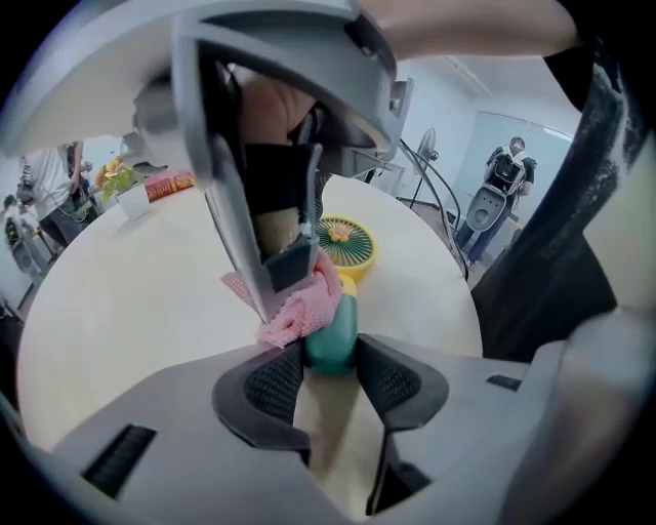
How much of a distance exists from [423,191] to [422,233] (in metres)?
3.466

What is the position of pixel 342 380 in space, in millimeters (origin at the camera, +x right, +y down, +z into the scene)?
(10, 84, 93)

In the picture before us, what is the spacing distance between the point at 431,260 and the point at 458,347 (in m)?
0.128

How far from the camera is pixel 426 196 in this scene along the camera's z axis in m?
2.923

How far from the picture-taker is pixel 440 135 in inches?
78.02

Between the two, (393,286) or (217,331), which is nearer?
(217,331)

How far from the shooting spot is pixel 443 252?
9.05 inches

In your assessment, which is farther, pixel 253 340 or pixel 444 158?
pixel 444 158

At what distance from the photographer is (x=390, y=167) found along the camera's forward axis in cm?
166.9

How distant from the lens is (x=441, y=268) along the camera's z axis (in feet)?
0.648

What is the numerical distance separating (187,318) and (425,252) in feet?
1.008

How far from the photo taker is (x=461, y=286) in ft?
0.571

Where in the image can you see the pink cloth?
(298,313)

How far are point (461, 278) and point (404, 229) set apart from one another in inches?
5.11

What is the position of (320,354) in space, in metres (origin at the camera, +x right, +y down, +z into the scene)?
(-0.004, 0.049, 0.074)

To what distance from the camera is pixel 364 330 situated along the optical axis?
0.121m

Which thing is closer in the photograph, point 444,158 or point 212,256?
point 212,256

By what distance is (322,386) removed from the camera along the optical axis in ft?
0.291
